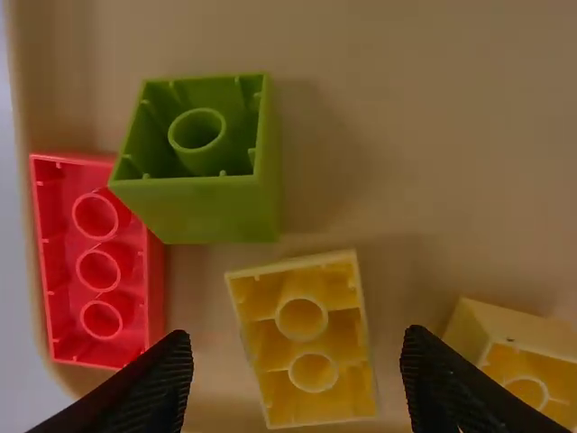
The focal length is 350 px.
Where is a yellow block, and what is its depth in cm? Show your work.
Location: (299, 307)
Edge pixels: (246, 351), (367, 332)
Span in the image = √((367 − 246)² + (351 − 332)²) = 122 px
True span ≈ 3.2 cm
Depth = focal length × true span / span in the image = 350 × 3.2 / 122 = 9.2 cm
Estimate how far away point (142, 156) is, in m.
0.08
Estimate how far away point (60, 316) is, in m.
0.11
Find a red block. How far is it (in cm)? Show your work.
Location: (101, 257)
Edge pixels: (39, 265), (162, 252)
Span in the image = √((162 − 39)² + (265 − 252)²) = 124 px
True span ≈ 3.5 cm
Depth = focal length × true span / span in the image = 350 × 3.5 / 124 = 9.9 cm
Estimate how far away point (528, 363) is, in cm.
9.3
